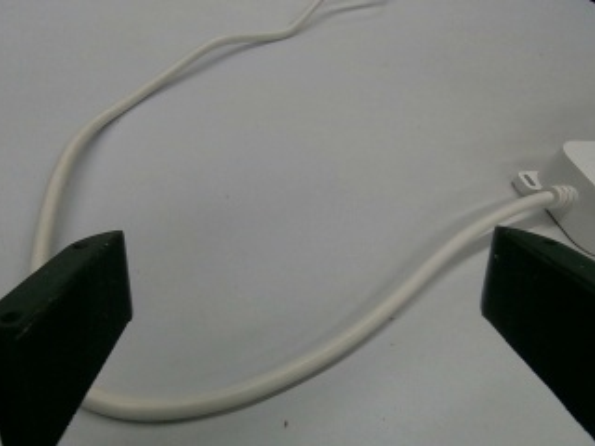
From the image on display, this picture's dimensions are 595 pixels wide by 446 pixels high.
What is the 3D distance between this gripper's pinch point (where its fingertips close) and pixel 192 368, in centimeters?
8.5

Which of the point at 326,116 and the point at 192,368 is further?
the point at 326,116

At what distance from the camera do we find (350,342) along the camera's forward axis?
0.179 meters

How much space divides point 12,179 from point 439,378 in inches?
9.42

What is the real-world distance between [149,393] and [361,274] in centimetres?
11.4

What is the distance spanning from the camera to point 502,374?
187 mm

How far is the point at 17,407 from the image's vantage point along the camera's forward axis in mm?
58

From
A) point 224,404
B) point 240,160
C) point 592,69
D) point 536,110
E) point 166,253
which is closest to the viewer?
point 224,404

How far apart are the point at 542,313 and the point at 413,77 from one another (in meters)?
0.307

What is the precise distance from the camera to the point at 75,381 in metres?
0.071

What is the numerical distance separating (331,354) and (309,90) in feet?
0.694

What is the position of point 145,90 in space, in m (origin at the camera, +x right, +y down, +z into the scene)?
(-0.106, -0.093, 0.275)

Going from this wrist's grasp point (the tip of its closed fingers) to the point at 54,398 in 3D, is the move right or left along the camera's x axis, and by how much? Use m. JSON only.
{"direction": "left", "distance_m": 0.041}

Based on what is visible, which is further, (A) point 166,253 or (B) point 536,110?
(B) point 536,110

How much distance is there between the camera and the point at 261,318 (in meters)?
0.184

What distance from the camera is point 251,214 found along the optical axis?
8.80 inches

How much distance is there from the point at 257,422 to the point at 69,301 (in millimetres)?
110

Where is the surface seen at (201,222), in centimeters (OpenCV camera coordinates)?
(-5.2, 0.0, 21.4)

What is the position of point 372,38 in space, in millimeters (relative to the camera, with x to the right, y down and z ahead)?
(71, -176, 389)

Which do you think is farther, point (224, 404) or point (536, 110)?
point (536, 110)

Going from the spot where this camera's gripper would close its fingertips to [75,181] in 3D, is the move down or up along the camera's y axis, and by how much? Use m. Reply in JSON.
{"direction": "up", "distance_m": 0.031}

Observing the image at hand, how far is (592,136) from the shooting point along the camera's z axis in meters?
0.332

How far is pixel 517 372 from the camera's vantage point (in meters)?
0.189

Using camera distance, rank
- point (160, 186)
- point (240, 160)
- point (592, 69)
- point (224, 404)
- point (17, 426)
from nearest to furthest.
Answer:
point (17, 426) → point (224, 404) → point (160, 186) → point (240, 160) → point (592, 69)

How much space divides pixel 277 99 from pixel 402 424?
226 mm

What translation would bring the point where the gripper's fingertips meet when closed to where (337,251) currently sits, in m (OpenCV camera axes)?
(0.021, 0.008, 0.102)

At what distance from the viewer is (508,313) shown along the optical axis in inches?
3.65
